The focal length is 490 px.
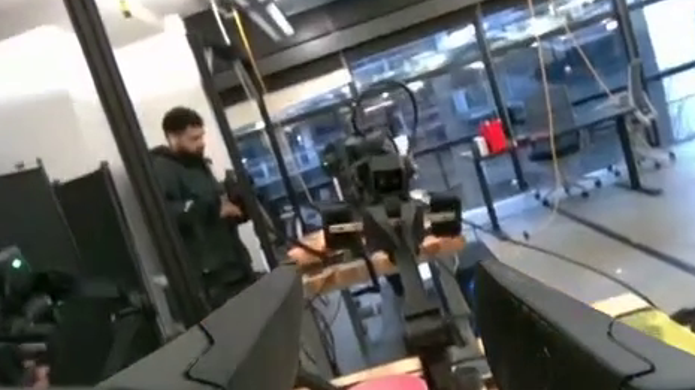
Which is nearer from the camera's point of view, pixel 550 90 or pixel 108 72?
pixel 108 72

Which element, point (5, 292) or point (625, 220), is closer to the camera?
point (5, 292)

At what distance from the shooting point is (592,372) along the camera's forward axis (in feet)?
0.225

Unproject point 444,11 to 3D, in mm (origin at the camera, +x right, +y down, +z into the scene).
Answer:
(880, -1665, 4450)

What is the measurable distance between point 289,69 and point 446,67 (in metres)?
1.454

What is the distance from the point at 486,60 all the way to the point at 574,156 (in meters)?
1.238

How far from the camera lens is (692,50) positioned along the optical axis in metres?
4.443

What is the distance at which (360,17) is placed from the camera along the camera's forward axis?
449.6 centimetres

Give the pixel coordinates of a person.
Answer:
[201, 208]

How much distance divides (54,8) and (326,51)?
2157 millimetres

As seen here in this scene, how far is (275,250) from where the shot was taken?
218.3cm

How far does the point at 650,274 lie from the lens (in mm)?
2772

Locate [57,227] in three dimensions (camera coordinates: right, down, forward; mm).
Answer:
(-1995, 227, 3363)

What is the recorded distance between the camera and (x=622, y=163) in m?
4.598

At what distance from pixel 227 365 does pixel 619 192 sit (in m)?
5.213

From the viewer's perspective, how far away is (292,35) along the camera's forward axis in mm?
4547

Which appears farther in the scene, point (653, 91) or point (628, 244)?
point (653, 91)

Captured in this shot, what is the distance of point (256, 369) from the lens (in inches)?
2.76
